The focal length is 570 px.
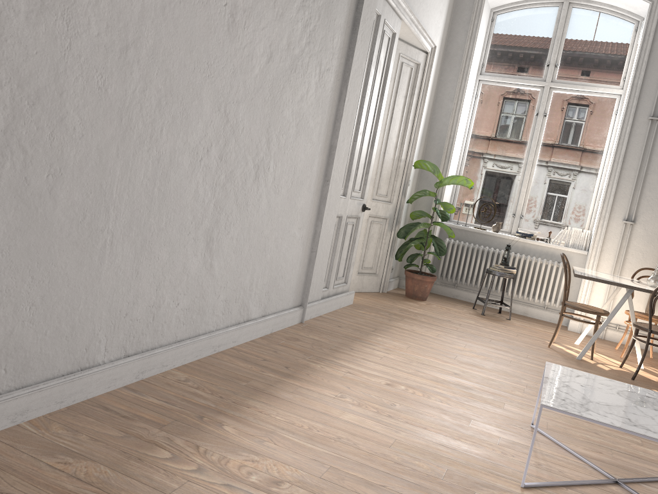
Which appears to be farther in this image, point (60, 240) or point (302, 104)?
point (302, 104)

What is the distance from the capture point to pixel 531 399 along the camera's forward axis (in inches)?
151

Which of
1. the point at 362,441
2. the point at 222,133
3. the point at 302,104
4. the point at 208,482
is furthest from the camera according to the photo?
the point at 302,104

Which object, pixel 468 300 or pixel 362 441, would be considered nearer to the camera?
pixel 362 441

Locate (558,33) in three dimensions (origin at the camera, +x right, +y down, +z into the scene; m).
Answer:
(2.84, -2.69, 7.03)

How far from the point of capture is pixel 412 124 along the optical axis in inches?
259

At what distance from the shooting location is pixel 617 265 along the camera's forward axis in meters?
6.47

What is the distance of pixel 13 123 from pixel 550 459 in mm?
2830

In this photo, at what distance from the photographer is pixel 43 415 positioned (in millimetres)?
2364

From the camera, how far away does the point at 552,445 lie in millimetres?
3083

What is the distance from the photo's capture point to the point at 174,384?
293cm

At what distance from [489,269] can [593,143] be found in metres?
2.07

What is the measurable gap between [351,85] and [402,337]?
2138 mm

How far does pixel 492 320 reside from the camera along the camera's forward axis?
6.42 meters

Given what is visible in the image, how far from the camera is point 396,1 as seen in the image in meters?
5.15

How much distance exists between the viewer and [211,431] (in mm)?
2504

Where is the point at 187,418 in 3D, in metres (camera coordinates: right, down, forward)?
(-0.64, 0.75, 2.59)

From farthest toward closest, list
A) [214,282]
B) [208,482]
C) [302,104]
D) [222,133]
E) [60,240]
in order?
1. [302,104]
2. [214,282]
3. [222,133]
4. [60,240]
5. [208,482]

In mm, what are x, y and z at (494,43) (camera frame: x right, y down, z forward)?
(2140, -2694, 7370)

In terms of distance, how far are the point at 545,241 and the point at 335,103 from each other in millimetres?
3904

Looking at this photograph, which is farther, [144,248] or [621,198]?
[621,198]

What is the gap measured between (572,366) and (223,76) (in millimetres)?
3802

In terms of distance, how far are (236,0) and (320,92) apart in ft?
4.11
